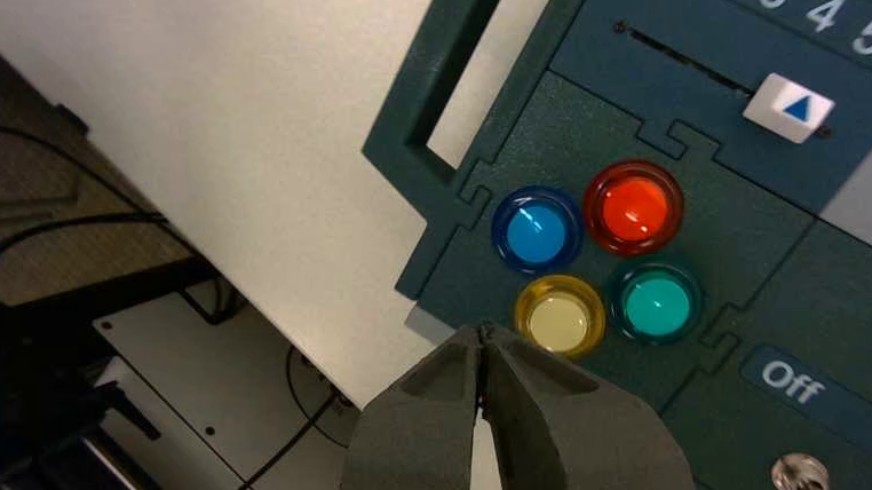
1. Grasp planning: width of the red button seen at column 635, row 206? Tell me briefly.
Around 3.2 centimeters across.
2. Using depth, how far is the teal button seen at column 657, row 303 from the blue button seen at column 536, row 230? Tell me briefly.
Around 4.7 centimeters.
3. Estimate the camera's range to the teal button seen at column 657, row 303. Tell me briefly.
Close to 16.2 centimeters.
4. Give me the depth of the white cap. Tell me briefly.
Somewhere near 13.6 centimeters.
